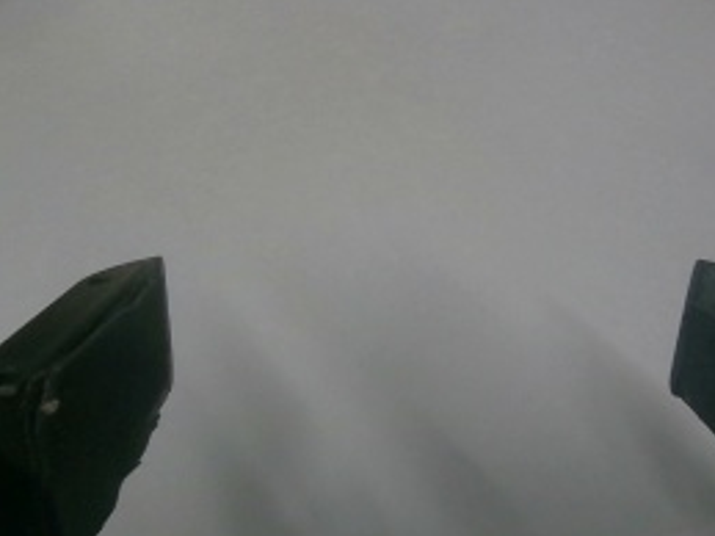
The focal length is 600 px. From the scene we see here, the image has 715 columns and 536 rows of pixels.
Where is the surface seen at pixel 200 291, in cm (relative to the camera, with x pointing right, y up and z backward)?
(-4.4, -0.7, -16.9)

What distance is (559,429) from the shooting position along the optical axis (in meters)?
0.14

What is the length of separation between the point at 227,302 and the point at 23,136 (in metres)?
0.11

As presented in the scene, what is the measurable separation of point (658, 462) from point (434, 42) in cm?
18.2

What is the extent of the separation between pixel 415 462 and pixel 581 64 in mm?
178

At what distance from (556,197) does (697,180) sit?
0.05m

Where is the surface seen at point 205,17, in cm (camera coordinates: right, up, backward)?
(-6.7, 11.1, -26.4)

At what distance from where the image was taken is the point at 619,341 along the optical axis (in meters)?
0.16

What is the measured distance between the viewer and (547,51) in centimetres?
24.4

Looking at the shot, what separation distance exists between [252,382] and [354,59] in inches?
5.78

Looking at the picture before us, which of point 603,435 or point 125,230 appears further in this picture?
point 125,230

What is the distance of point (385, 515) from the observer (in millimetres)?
131

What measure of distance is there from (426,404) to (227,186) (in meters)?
0.10

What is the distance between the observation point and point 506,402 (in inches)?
5.79

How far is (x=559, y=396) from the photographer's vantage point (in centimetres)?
14.8

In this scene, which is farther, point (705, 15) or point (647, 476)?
point (705, 15)

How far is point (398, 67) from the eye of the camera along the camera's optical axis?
23.7 cm

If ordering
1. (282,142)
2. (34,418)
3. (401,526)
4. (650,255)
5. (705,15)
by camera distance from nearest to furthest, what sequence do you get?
(34,418) < (401,526) < (650,255) < (282,142) < (705,15)

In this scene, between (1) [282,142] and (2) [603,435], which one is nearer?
(2) [603,435]

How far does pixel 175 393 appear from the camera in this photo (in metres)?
0.15

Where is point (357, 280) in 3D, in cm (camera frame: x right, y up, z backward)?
(0.0, -0.3, -17.1)

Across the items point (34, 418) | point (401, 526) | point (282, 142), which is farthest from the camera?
point (282, 142)

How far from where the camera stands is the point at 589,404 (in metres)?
0.15
